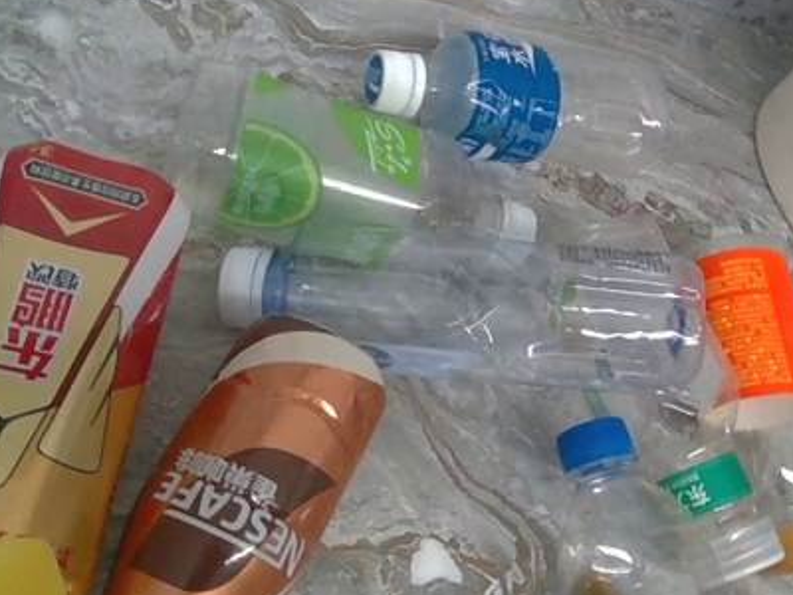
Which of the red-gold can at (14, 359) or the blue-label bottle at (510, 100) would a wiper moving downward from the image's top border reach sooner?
the blue-label bottle

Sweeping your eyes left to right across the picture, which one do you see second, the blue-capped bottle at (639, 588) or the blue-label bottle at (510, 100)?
the blue-capped bottle

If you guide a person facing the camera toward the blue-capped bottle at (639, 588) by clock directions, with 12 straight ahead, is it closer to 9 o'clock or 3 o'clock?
9 o'clock

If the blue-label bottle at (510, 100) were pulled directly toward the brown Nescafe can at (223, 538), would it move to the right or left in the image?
left

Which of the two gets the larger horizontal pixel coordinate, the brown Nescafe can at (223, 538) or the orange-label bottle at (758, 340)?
the orange-label bottle

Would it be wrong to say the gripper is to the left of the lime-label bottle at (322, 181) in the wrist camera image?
yes

